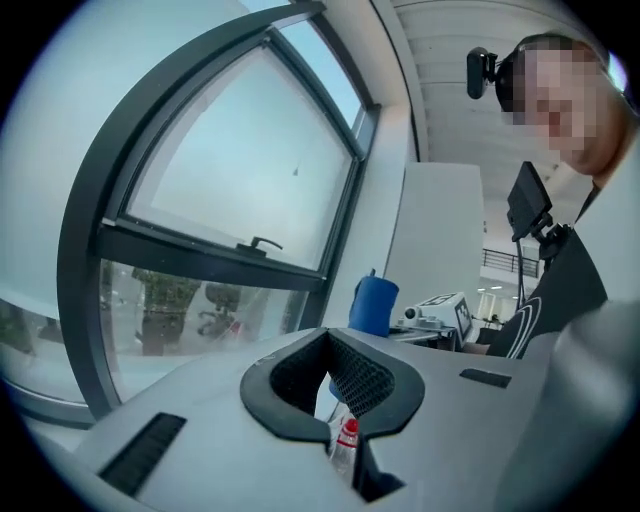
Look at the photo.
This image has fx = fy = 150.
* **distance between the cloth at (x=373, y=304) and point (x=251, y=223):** 48.8 centimeters
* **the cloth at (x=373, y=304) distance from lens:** 15.5 centimeters
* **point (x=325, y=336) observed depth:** 9.6 centimeters
